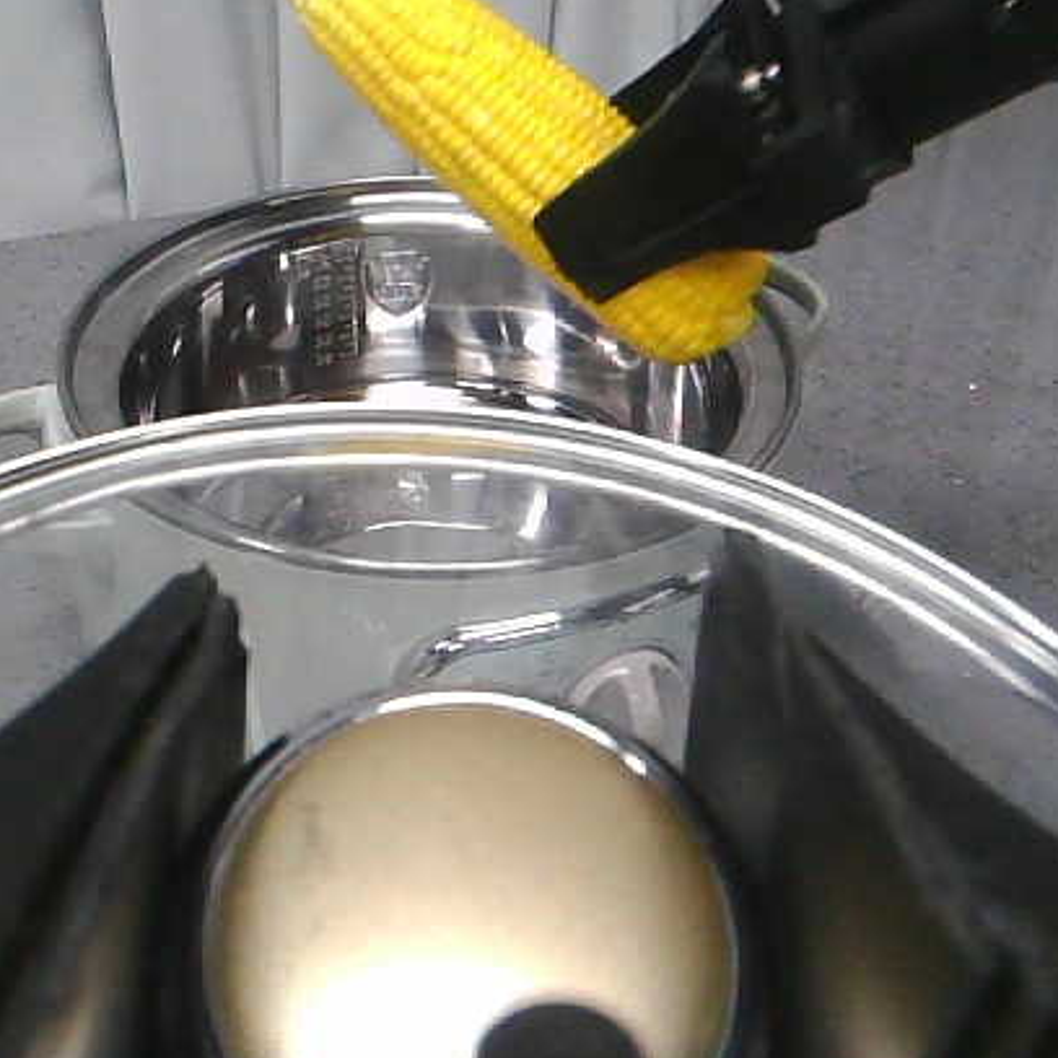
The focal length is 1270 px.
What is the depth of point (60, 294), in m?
0.693
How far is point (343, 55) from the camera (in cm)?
35.3
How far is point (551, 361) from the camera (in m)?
0.514
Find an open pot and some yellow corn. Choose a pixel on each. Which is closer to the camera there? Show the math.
Open pot: pixel (315, 333), depth ≈ 50.4 cm
Yellow corn: pixel (468, 97), depth ≈ 34.4 cm
Compare the depths: 34.4 < 50.4
Closer to the camera: yellow corn
